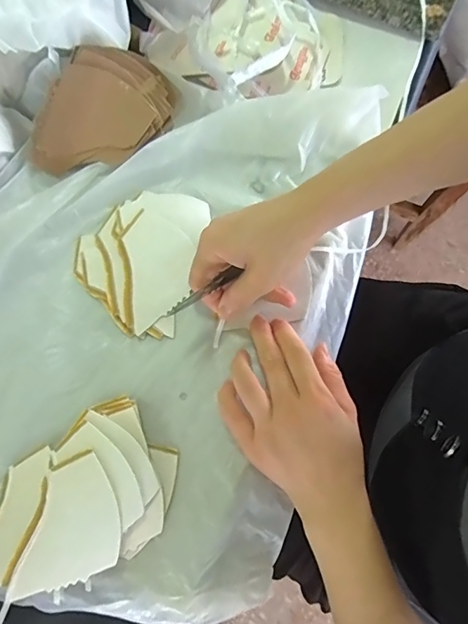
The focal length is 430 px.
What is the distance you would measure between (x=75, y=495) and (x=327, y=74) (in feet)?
1.467

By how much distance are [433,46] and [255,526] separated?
1.608 feet

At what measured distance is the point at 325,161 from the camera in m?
0.395

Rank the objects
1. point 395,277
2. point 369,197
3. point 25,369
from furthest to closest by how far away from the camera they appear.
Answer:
point 395,277, point 25,369, point 369,197

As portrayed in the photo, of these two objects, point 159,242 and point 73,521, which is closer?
point 73,521

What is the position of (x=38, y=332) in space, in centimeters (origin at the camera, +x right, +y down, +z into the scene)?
(-16.0, 1.7, 35.5)

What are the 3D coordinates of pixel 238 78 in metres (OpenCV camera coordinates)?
(0.004, -0.206, 0.383)

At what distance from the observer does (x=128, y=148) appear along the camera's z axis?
385mm

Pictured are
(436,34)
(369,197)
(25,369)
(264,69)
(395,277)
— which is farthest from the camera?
(395,277)

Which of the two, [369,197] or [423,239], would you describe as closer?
[369,197]

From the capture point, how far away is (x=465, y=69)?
0.665 m

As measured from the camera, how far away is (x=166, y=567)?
30.6cm

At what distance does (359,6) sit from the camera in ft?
1.478

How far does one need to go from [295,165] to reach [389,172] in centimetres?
11.8

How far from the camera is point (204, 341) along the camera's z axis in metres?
0.353

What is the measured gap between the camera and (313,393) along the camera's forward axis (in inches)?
11.92

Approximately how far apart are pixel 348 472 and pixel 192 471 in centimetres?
11.3

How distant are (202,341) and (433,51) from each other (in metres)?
0.386

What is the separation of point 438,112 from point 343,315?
0.545 ft

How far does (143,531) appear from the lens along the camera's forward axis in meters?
0.308

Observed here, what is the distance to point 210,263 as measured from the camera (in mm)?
317

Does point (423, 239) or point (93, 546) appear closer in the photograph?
point (93, 546)

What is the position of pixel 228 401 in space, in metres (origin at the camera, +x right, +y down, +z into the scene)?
(-0.004, 0.065, 0.317)
